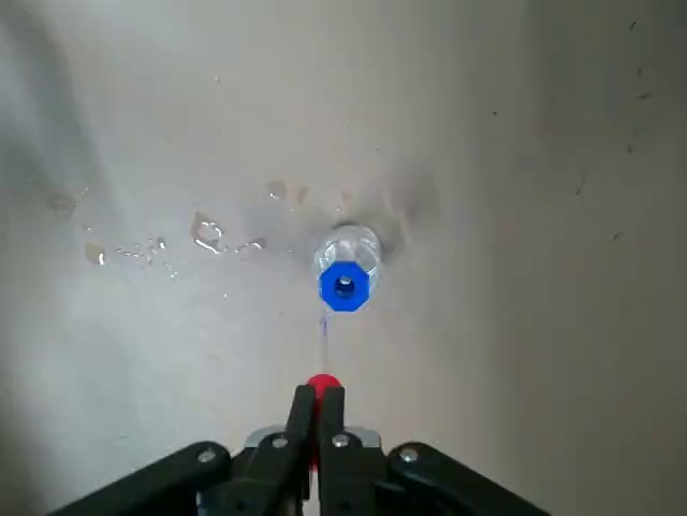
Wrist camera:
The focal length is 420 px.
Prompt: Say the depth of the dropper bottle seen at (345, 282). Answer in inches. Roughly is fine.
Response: It's about 12 in away.

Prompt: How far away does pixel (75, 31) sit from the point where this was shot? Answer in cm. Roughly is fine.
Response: It's about 36 cm away.

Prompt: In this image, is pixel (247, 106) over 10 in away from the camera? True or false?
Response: True

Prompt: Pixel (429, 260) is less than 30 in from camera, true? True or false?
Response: True

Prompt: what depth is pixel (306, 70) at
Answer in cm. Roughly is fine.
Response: I'd say 35 cm.

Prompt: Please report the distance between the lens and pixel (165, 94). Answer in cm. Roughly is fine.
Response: About 36 cm from the camera.

